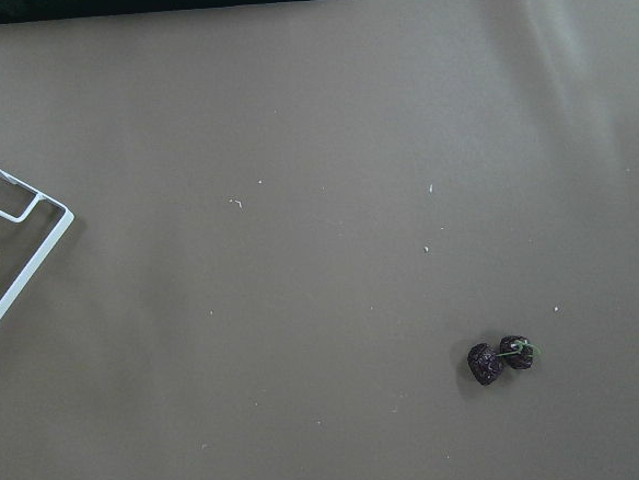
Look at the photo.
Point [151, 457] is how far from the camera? about 0.354 meters
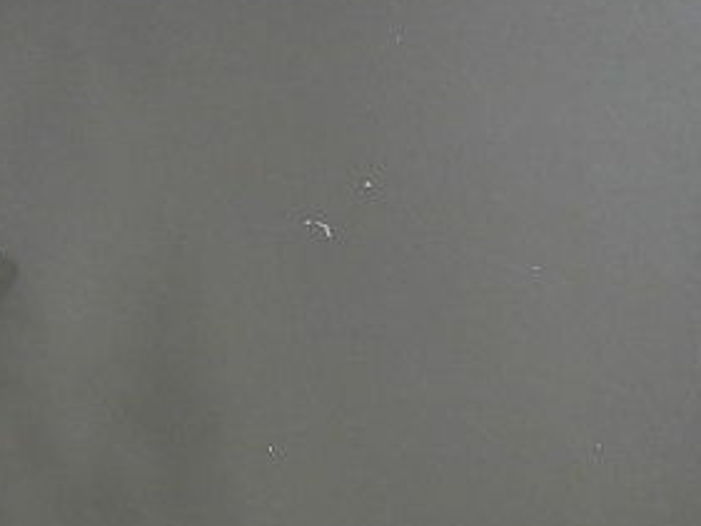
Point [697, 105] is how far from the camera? about 0.492 meters
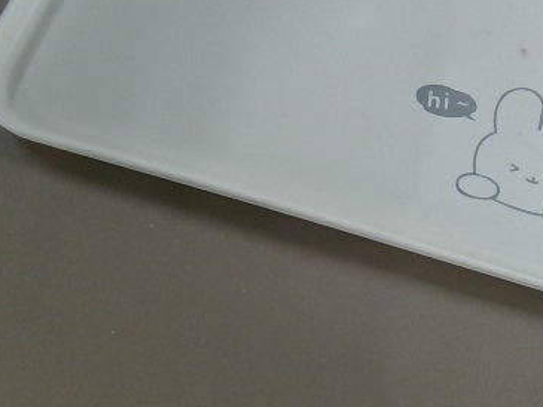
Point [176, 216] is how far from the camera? about 0.303 meters
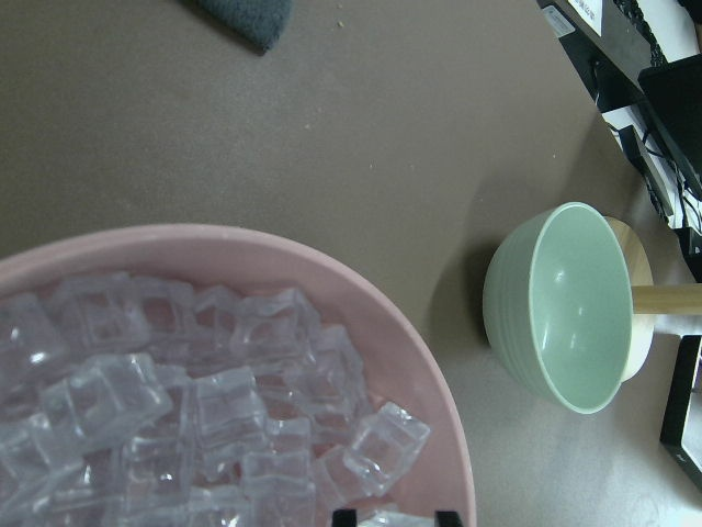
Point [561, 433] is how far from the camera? about 0.402 meters
